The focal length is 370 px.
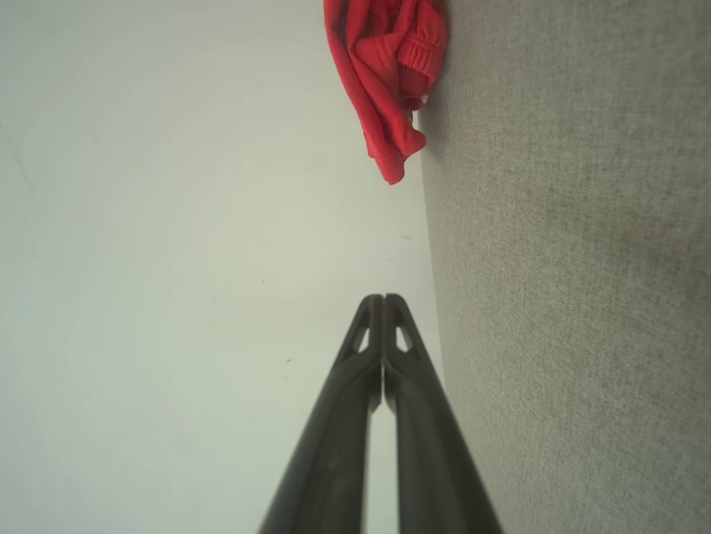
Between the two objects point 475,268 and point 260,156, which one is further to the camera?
point 260,156

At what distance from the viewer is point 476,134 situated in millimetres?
230

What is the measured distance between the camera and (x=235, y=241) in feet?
1.774

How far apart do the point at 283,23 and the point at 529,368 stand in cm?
45.2

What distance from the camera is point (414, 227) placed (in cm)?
54.9

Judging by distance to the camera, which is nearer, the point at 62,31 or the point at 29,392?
the point at 62,31

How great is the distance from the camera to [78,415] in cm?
67.9

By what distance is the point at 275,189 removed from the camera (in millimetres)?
512

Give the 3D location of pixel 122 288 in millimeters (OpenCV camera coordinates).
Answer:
(-344, 33, 574)

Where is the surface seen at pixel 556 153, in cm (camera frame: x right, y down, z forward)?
(8.7, -4.9, 14.9)

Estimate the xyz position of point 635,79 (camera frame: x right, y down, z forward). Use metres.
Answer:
(0.088, -0.059, 0.103)

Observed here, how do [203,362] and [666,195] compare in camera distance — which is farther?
[203,362]

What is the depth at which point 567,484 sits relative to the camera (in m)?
0.177

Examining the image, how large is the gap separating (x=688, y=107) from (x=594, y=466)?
0.494 ft

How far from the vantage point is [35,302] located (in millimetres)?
580

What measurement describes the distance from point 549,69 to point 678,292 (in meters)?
0.103

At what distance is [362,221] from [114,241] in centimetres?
34.7

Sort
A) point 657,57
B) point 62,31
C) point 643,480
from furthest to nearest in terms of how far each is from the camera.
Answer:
point 62,31 > point 643,480 > point 657,57

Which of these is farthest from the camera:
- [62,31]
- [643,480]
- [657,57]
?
[62,31]

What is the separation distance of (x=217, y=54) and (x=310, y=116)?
0.405ft

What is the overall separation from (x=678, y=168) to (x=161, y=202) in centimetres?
54.9

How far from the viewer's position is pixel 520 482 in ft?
0.800

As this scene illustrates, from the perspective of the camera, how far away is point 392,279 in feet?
1.916
